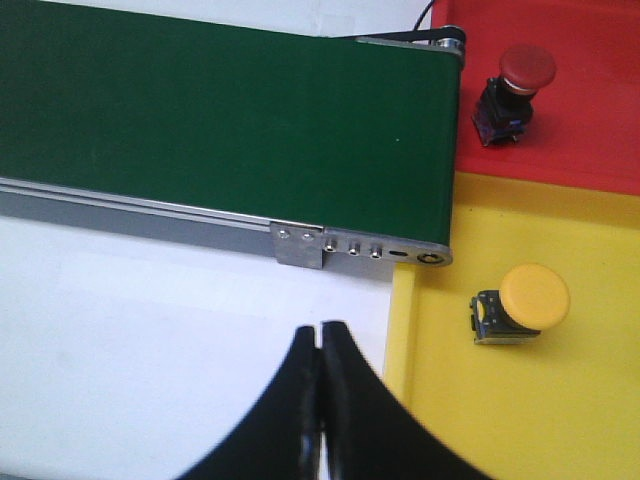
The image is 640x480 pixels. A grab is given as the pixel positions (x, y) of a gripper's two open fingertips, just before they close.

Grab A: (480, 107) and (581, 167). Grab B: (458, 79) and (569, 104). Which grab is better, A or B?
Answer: B

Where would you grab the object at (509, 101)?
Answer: [[474, 93], [552, 93]]

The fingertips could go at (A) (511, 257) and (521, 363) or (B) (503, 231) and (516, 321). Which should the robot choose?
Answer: A

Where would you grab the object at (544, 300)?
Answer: [[485, 268], [551, 349]]

